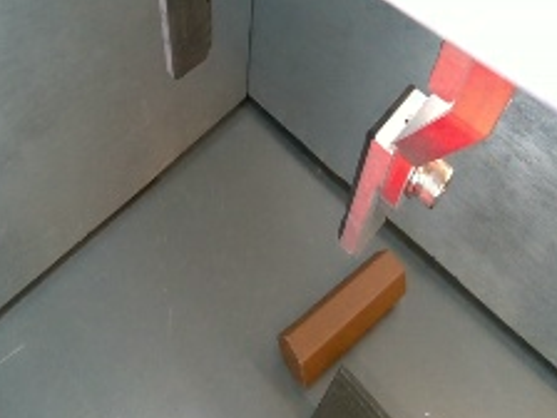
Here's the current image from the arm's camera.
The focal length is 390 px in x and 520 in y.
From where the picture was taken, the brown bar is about 264 millimetres away.
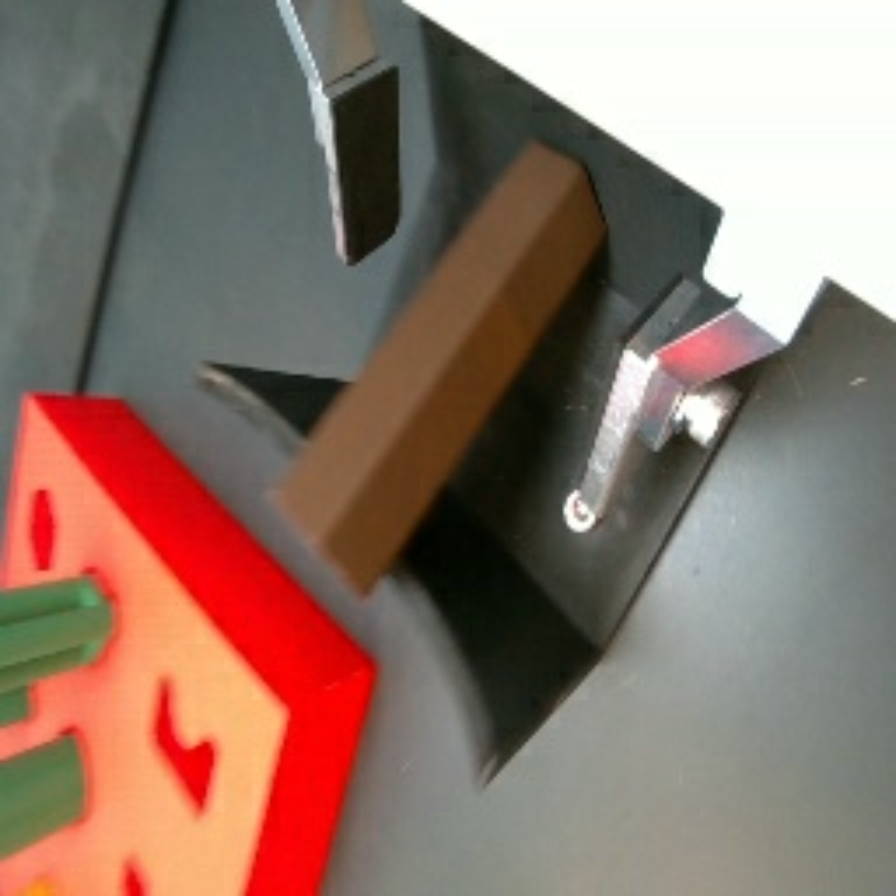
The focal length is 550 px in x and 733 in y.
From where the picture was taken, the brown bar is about 124 millimetres away.
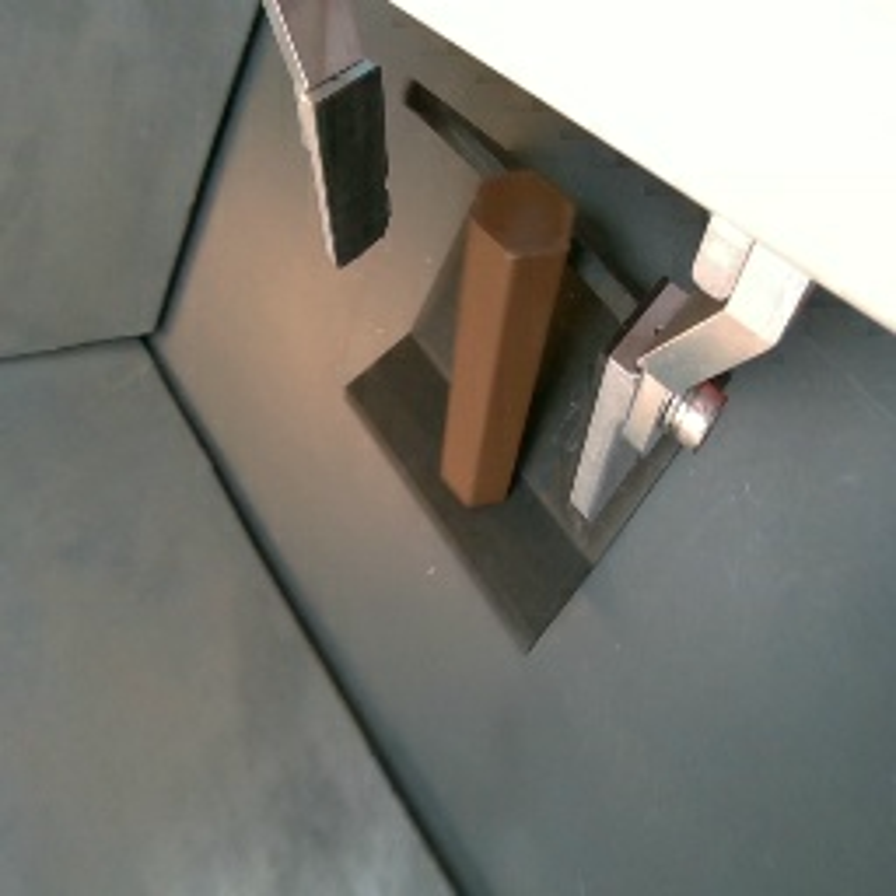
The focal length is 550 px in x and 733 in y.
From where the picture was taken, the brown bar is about 156 millimetres away.
